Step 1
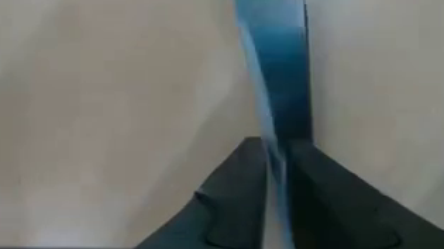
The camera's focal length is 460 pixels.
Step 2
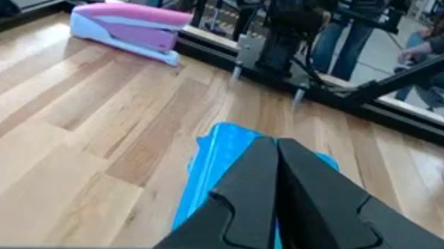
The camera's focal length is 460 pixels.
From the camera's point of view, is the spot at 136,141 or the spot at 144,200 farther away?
The spot at 136,141 is further.
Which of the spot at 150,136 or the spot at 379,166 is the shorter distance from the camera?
It looks like the spot at 150,136 is nearer.
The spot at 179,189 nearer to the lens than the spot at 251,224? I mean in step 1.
No
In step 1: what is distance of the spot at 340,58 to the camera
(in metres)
Depth: 0.114 m.
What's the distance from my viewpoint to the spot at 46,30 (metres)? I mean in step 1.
0.101 m.
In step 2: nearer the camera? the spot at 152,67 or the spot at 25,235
That would be the spot at 25,235.
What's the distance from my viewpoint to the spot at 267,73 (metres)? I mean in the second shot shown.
Estimated at 0.715 m.
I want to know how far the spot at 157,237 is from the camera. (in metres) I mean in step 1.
The depth is 0.065 m.
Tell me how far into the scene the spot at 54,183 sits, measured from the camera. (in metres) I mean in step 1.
It's 0.105 m away.
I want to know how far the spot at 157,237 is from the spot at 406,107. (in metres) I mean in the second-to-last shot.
The distance is about 0.082 m.
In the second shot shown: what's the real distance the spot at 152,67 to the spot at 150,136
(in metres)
About 0.189 m.
